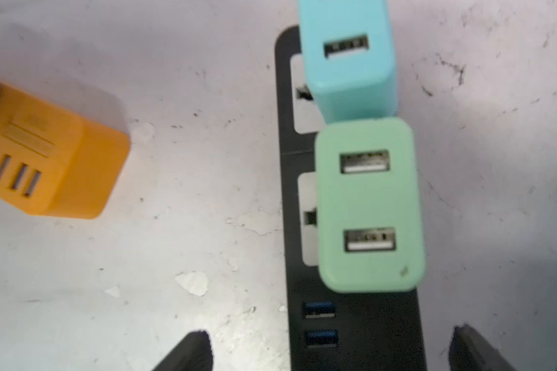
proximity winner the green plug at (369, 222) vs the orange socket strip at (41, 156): the green plug
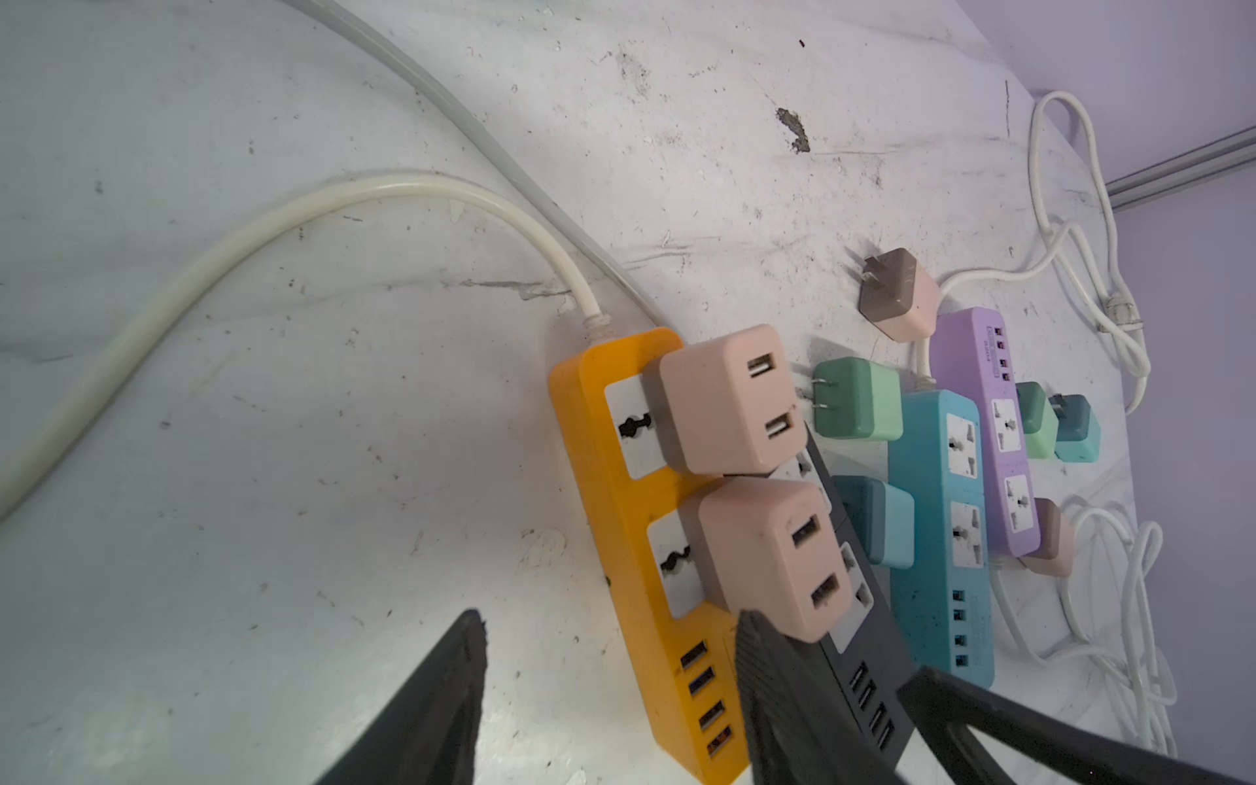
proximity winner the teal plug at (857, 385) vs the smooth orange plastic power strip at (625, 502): the smooth orange plastic power strip
